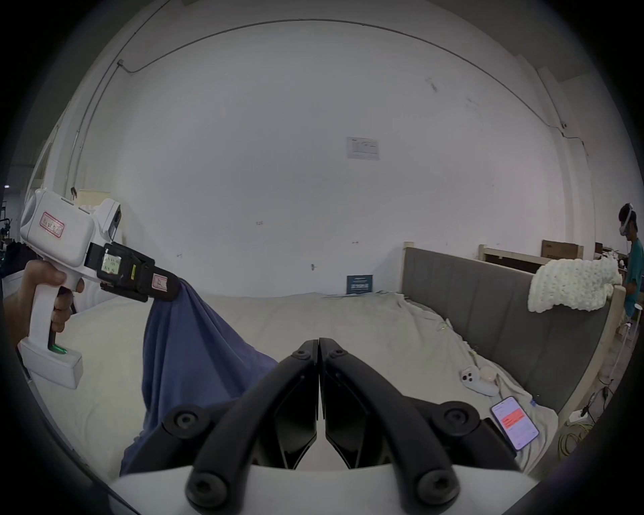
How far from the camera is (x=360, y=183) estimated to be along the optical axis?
1.162 meters

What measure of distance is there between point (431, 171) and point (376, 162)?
44.6cm

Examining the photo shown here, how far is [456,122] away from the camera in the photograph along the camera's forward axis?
1121 mm

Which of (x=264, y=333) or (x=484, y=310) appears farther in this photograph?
(x=264, y=333)

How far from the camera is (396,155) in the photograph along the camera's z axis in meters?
1.147

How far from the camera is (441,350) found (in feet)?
1.685

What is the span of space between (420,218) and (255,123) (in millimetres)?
1338

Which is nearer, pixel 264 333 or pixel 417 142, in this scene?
pixel 264 333

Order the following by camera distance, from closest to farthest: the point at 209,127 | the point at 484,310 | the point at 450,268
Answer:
the point at 484,310 → the point at 450,268 → the point at 209,127

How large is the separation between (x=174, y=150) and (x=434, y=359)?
1.954m

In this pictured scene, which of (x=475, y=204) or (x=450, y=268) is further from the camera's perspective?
(x=475, y=204)

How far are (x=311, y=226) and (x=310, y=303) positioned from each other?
1.546 ft

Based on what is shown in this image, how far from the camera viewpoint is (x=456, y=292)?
24.73 inches

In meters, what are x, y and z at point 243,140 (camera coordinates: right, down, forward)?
(-0.533, -0.795, 1.060)

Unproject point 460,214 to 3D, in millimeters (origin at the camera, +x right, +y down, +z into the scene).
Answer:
(1096, -347, 1238)

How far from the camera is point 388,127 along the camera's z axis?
1.112 meters

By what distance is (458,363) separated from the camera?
43.2cm

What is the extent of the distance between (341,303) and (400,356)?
1.720ft

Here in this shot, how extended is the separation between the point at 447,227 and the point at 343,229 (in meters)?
0.823

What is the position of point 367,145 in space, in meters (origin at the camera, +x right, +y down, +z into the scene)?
(0.306, -0.761, 1.127)

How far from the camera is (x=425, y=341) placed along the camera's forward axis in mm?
581

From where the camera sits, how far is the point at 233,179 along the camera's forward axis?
109.9 cm

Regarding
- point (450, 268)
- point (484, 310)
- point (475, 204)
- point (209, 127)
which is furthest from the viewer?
point (475, 204)
